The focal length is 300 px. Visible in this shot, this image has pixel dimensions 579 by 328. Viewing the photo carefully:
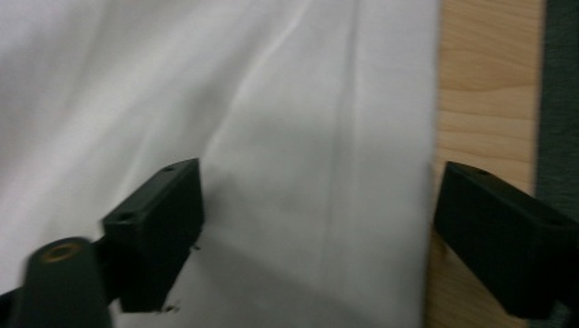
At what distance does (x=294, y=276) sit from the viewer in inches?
4.66

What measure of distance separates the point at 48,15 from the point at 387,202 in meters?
0.194

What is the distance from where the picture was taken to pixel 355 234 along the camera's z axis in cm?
12.2

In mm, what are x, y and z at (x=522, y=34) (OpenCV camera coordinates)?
(118, -65, 148)

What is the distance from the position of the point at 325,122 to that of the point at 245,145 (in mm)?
39

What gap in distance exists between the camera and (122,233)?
2.54 inches

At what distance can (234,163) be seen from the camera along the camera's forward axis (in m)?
0.135

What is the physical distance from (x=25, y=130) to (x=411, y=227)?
18.0 centimetres

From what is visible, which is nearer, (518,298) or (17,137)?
(518,298)

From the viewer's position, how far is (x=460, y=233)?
85mm

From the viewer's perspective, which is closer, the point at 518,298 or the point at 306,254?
the point at 518,298

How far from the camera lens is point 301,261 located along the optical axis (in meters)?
0.120

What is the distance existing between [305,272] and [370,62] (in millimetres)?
103

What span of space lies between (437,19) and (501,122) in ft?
0.207

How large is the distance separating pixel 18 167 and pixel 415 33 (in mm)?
198

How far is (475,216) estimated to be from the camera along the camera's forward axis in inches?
3.12

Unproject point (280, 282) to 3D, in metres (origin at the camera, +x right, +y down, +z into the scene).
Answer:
(-0.003, 0.047, 0.118)

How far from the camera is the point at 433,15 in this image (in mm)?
152

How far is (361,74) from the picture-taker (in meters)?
0.144

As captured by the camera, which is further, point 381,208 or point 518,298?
point 381,208

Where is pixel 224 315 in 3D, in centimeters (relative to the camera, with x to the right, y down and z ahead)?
(-2.5, 5.8, 11.4)
